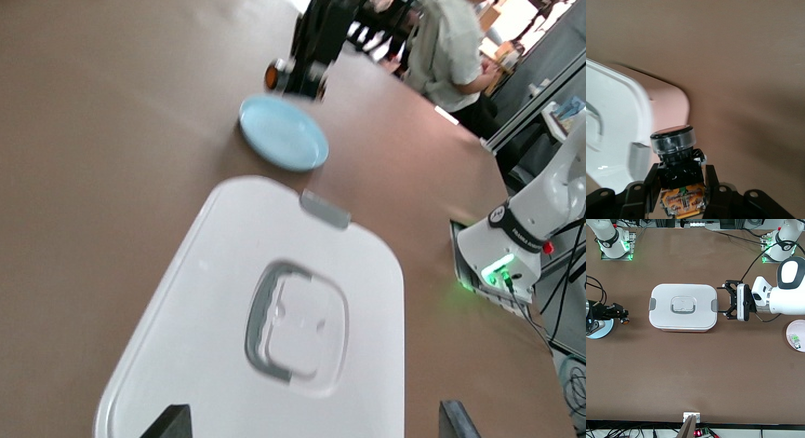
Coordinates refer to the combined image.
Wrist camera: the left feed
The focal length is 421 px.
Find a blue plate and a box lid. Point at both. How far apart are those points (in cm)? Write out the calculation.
Blue plate: at (283, 132), depth ≈ 82.4 cm
Box lid: at (202, 313), depth ≈ 32.6 cm
Offset in the image plane ≈ 28.6 cm
Depth offset = 82.4 - 32.6 = 49.8 cm
Distance = √(offset in the image plane² + depth offset²) = √(28.6² + 49.8²) = 57.4 cm
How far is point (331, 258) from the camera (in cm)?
44.5
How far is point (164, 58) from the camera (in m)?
0.759
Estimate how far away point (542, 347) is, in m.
0.916
